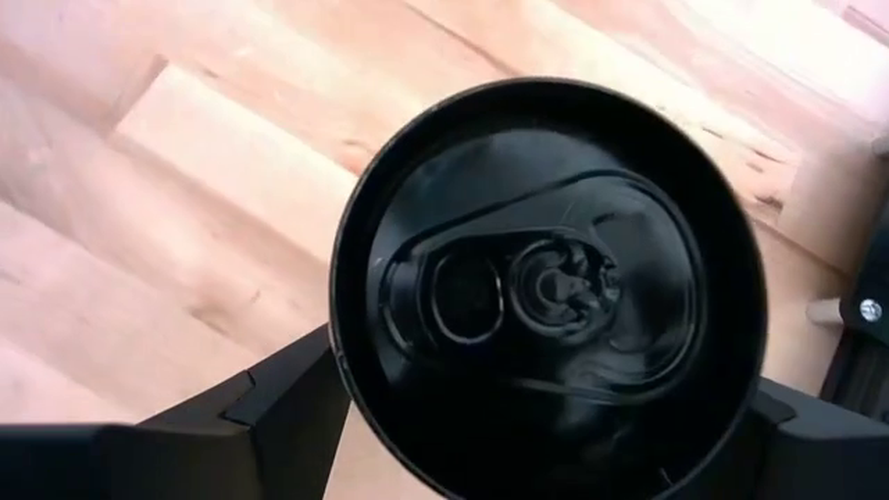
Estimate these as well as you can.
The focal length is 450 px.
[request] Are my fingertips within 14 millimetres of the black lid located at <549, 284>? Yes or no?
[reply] no
